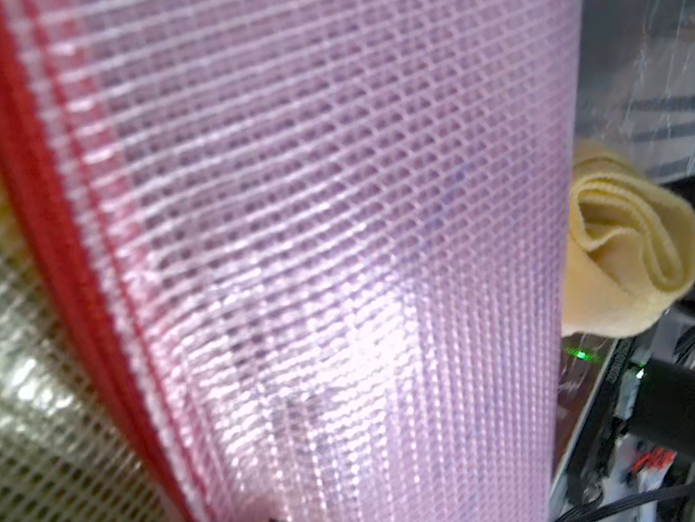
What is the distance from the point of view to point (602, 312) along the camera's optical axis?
191 mm

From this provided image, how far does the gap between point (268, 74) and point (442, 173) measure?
5.0 cm

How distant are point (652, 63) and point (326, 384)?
1.108 feet

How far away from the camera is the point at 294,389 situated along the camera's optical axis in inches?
3.82

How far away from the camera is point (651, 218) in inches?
7.12

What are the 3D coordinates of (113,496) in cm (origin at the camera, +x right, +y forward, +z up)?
(-4.2, 8.6, -3.9)

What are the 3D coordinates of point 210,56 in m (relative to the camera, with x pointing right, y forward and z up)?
(-0.017, 0.061, 0.024)

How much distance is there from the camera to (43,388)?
0.228 ft

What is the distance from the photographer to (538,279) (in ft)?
0.556

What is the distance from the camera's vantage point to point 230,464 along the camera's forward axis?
0.090 m

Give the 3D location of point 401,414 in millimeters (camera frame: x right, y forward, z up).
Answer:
(11, 126, -33)

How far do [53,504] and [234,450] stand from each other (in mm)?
31

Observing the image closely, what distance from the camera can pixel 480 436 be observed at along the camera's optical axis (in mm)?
163

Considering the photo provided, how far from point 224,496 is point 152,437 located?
0.020m

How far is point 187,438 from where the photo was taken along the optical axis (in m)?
0.081

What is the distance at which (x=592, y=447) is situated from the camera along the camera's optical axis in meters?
0.433

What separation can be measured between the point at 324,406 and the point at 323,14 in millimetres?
67
